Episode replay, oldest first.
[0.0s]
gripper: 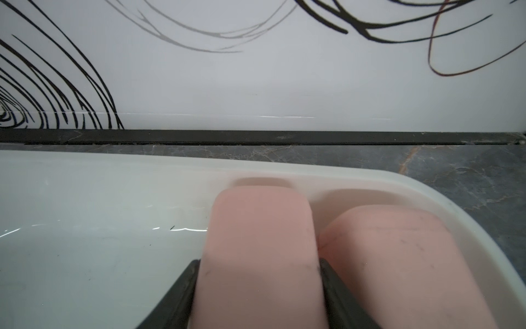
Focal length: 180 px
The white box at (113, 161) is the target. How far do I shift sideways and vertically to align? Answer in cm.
Lining up the fingers on the white box at (113, 161) means moving them 9 centimeters to the left and 4 centimeters up.
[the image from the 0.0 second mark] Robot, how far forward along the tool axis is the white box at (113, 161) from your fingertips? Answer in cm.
The remaining forward travel before the fingers are even with the white box at (113, 161) is 4 centimeters.
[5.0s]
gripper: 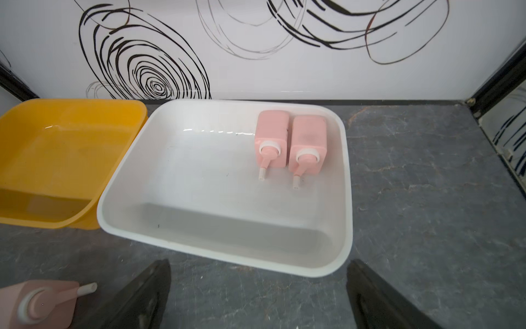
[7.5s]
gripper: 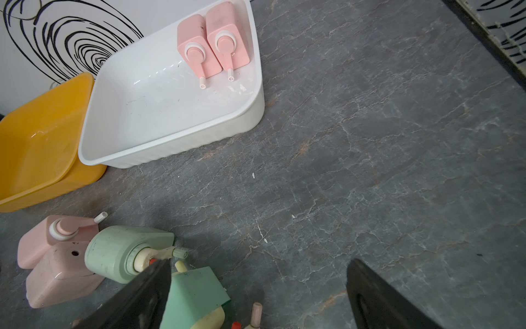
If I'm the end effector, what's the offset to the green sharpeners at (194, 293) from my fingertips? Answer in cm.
Seen from the gripper's frame, the fingertips reach the green sharpeners at (194, 293) by moving 7 centimeters to the left, 11 centimeters down and 5 centimeters forward.
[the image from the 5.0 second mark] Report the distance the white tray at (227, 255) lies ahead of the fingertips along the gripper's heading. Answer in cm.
The white tray at (227, 255) lies ahead of the gripper tips, along the gripper axis, by 8 centimeters.
